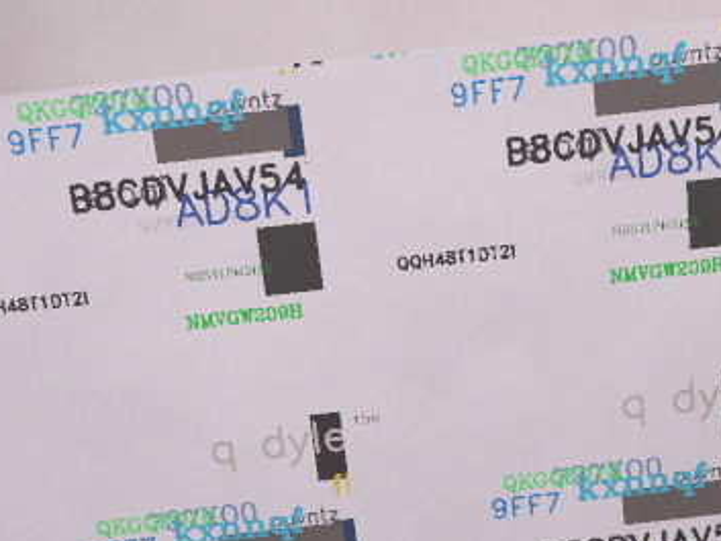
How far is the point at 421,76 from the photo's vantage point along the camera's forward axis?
0.199m

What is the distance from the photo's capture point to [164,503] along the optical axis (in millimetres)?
215

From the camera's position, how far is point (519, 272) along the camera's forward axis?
204 millimetres

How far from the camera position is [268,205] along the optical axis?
20.4 centimetres

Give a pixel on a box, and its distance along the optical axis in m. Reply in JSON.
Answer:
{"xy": [423, 362], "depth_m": 0.207}

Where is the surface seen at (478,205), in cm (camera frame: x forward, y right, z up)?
(20.2, 2.5, 1.4)

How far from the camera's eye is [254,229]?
8.07 inches

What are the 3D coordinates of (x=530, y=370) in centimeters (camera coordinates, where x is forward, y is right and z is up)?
(20.7, 3.7, -2.2)

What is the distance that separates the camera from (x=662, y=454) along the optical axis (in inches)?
8.19

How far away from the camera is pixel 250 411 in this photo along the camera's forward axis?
21.1 centimetres

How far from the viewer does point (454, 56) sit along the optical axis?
198 millimetres
